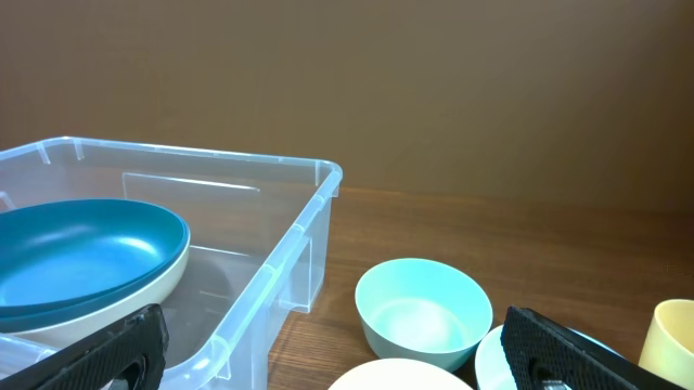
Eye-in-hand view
1. To get the yellow cup centred in the shot as soon as possible, should the camera turn right or left?
Right
2. If the left half of the photo were blacked out, could you still see the part of the white bowl at (59, 335)?
No
